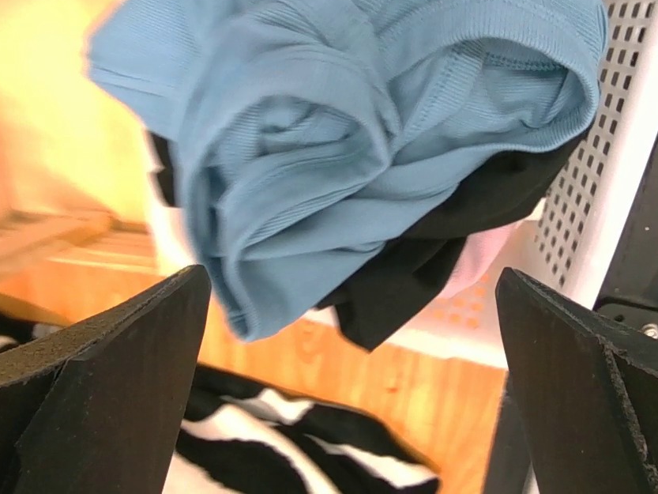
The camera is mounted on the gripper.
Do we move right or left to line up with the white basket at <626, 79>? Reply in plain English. Relative to my fingers, the white basket at <626, 79> is on my right.
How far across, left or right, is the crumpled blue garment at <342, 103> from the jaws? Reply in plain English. To line the gripper up with the crumpled blue garment at <342, 103>, it needs to move 0.5 cm to the left.
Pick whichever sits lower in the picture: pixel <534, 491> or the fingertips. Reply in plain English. In the picture, pixel <534, 491> appears lower than the fingertips.
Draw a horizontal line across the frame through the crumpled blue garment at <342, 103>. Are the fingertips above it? No.
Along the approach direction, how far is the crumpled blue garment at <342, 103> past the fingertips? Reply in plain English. Along the tool axis, the crumpled blue garment at <342, 103> sits beyond the tool tip by 7.1 cm.
